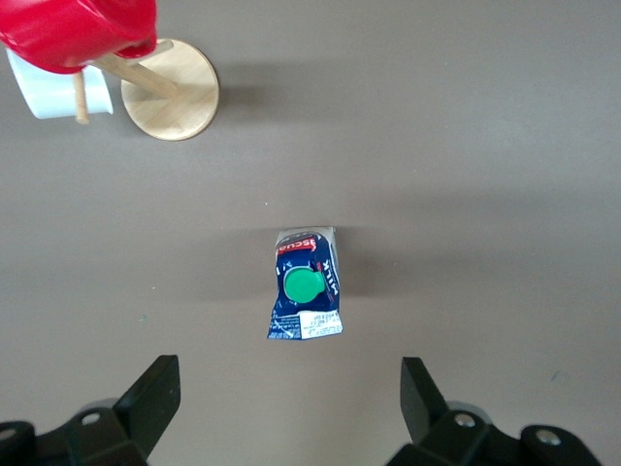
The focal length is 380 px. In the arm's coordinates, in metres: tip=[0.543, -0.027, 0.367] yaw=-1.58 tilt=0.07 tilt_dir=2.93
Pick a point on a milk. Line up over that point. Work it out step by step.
Milk: at (307, 286)
Where the gripper would land: (304, 276)
Gap right in the picture ≈ 0.002 m
Gap up in the picture ≈ -0.009 m
Picture right, in the arm's axes = (cos(yaw), sin(yaw)) = (cos(-1.58), sin(-1.58)) = (-0.009, -1.000)
Picture up, in the arm's axes = (-sin(yaw), cos(yaw)) = (1.000, -0.009)
Move = gap right × picture right + gap up × picture up = 0.002 × (-0.009, -1.000) + (-0.009) × (1.000, -0.009) = (-0.009, -0.002) m
New position = tip + move = (0.543, -0.027) + (-0.009, -0.002) = (0.534, -0.029) m
Distance to move = √((-0.009)² + (-0.002)²) = 0.009 m
Lined up already (within 0.02 m)? 0.009 < 0.02, so yes
